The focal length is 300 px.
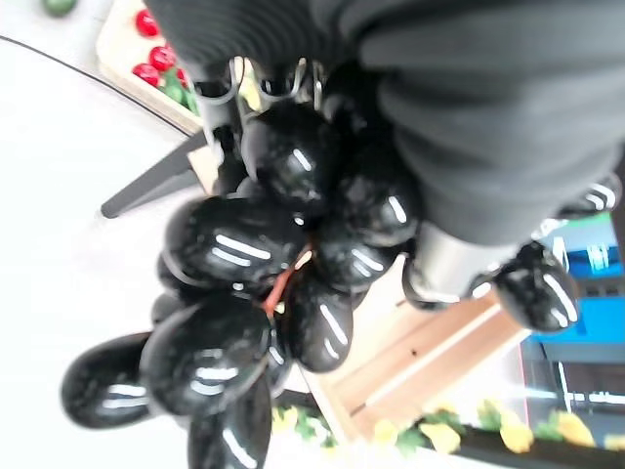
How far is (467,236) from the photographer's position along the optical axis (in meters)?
0.07

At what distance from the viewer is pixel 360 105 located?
8.0 centimetres

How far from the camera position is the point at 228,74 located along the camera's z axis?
0.11 metres

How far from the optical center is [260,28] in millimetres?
69

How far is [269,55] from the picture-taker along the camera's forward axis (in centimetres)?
7.5

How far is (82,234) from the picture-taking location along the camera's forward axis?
0.67 meters

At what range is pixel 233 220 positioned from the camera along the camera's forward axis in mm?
72

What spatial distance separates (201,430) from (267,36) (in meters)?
0.10

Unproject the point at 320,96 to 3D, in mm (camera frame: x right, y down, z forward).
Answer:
(0, -48, 94)

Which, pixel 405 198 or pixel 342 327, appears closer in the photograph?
pixel 405 198

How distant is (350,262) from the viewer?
0.266ft

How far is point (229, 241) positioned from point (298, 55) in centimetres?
4.8

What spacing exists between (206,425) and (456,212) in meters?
0.08

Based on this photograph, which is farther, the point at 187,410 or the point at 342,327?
the point at 342,327

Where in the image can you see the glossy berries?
[256,293]

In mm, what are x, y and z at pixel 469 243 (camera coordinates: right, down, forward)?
(33, -2, 68)

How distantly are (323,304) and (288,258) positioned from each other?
0.02 metres

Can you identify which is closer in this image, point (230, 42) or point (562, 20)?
point (562, 20)
